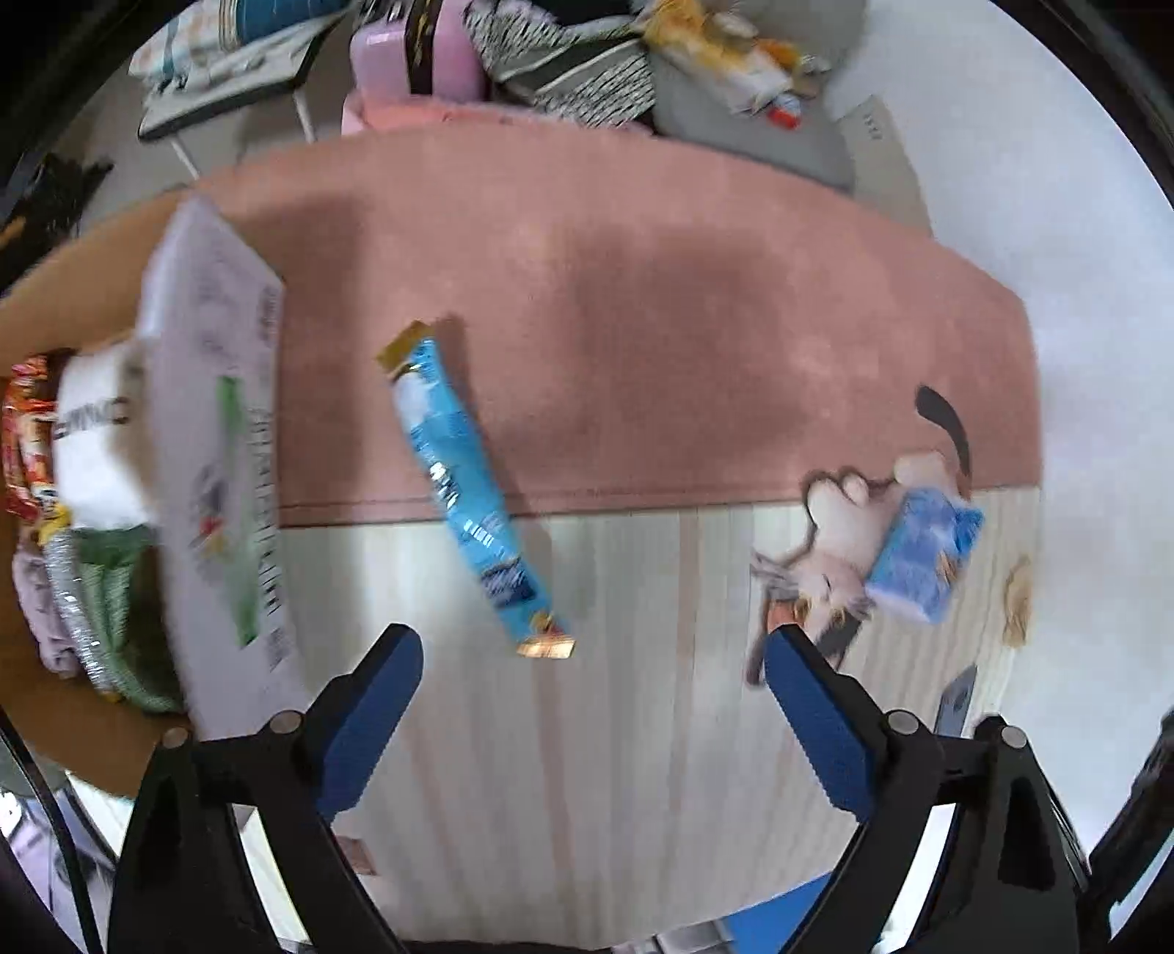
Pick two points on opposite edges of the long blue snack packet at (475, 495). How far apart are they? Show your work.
True size ~ 2.7 cm
Opposite edges: (441, 512), (497, 486)
Size in pixels = sqrt((497 - 441)**2 + (512 - 486)**2) = 62 px
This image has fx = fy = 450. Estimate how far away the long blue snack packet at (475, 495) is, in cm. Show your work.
Distance from the camera = focal length * true size / size in pixels = 450 * 2.7 / 62 = 19.6 cm
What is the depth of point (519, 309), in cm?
20.8
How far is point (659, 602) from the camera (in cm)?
24.0
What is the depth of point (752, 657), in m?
0.26
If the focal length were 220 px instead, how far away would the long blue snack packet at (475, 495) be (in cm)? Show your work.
Distance from the camera = focal length * true size / size in pixels = 220 * 2.7 / 62 = 9.6 cm
